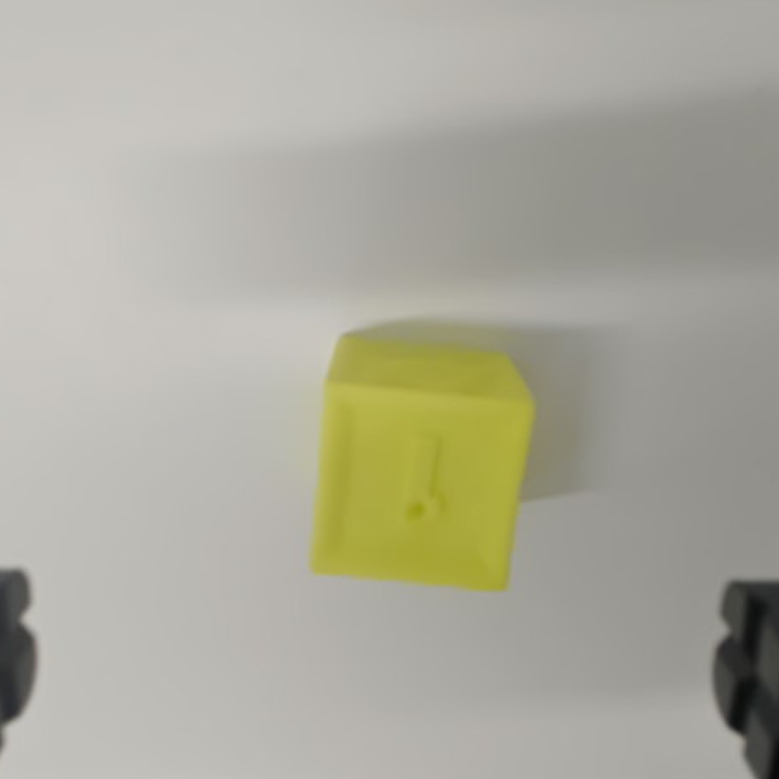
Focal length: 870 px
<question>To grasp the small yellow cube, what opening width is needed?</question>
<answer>~53 mm</answer>
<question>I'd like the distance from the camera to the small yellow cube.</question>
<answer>~225 mm</answer>
